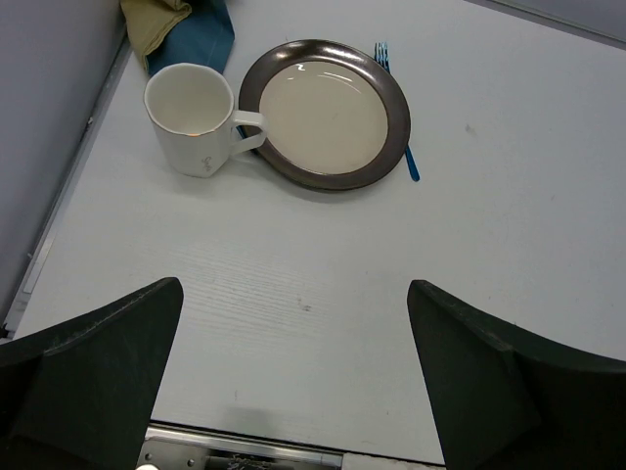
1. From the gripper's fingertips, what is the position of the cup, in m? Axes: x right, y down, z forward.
(-0.117, -0.162, 0.235)
